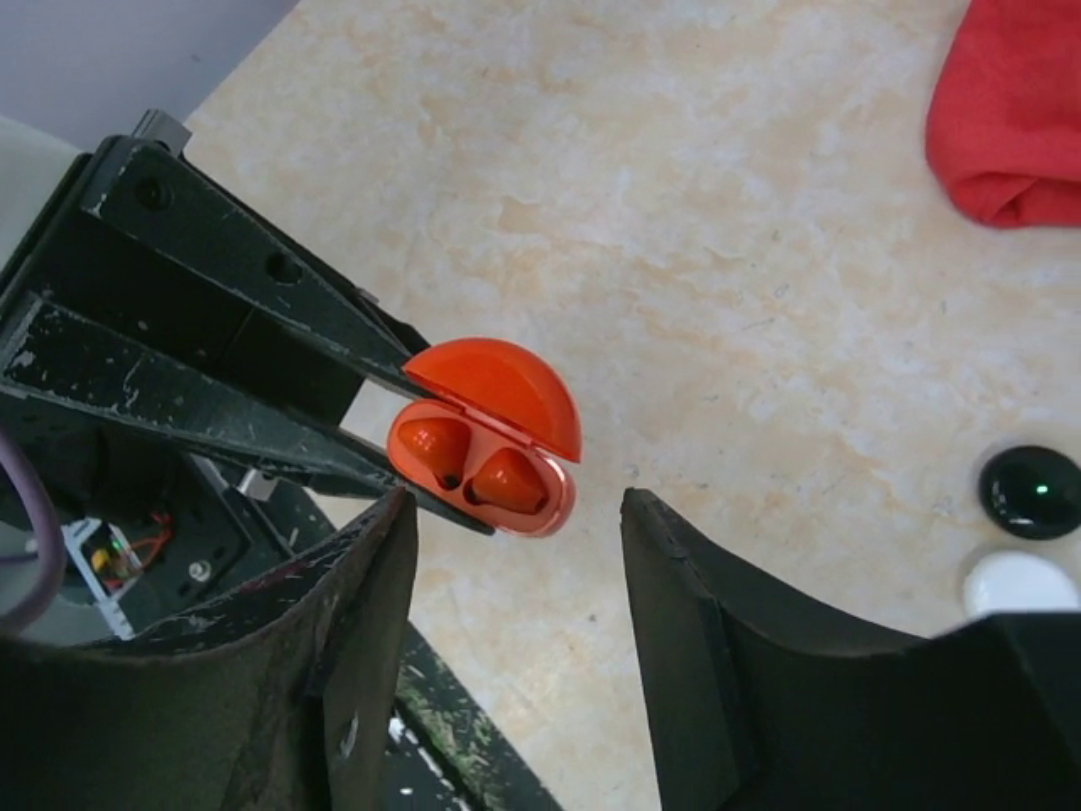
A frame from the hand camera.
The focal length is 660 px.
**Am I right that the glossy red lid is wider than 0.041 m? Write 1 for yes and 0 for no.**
0

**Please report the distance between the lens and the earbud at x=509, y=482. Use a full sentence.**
Looking through the camera, the earbud at x=509, y=482 is about 0.15 m away.

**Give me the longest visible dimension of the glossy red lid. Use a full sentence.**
Based on the photo, the length of the glossy red lid is estimated at 0.04 m.

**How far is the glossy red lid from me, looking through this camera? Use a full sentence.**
The photo places the glossy red lid at a depth of 0.14 m.

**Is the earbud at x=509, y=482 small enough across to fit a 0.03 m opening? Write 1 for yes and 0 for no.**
1

